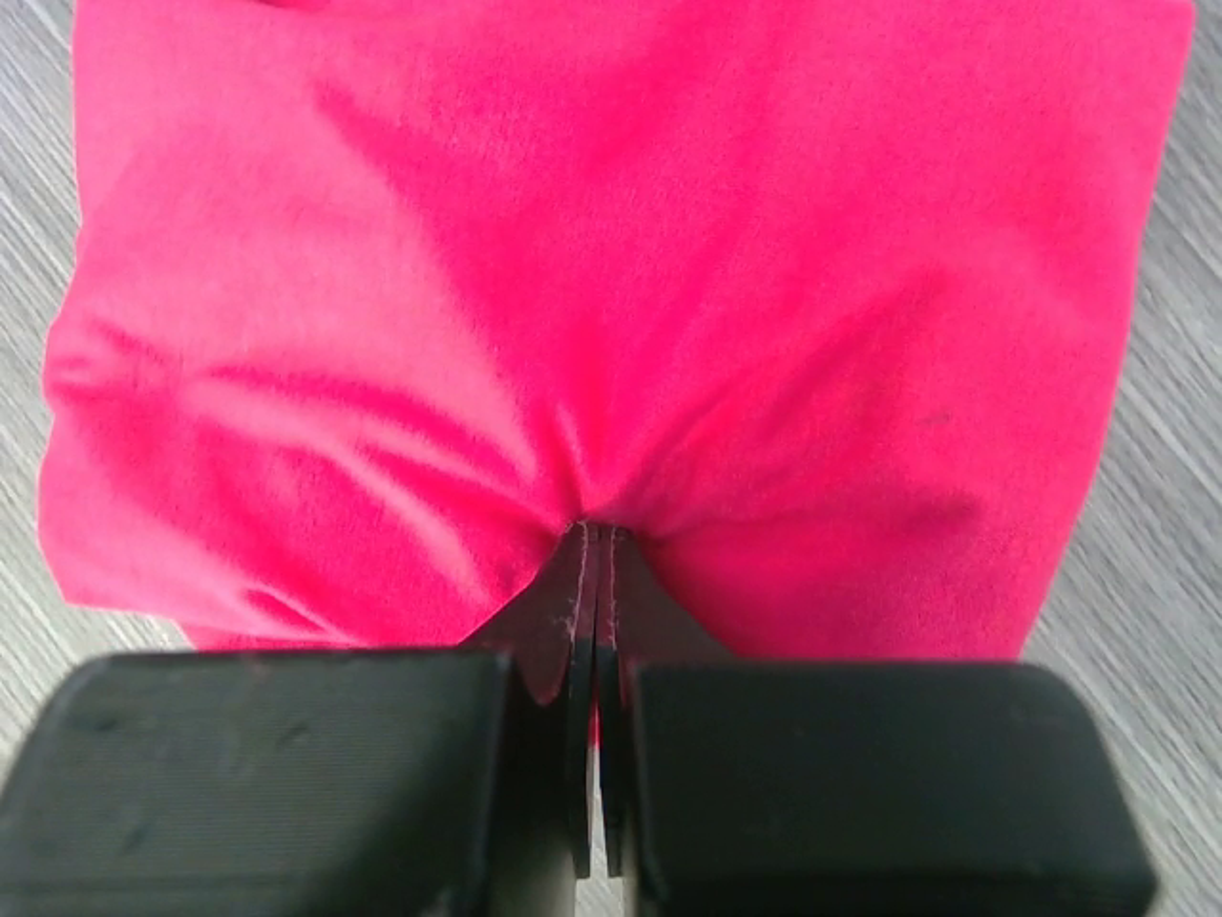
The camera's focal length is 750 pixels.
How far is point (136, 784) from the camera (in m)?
0.032
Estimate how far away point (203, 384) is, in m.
0.143
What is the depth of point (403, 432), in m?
0.138
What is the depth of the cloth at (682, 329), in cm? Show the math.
True span ≈ 20.8 cm
Edges: (52, 329), (1125, 329)
Span in the image = 1125 − 52 = 1073 px
Distance from the camera = focal length × true span / span in the image = 750 × 20.8 / 1073 = 14.5 cm
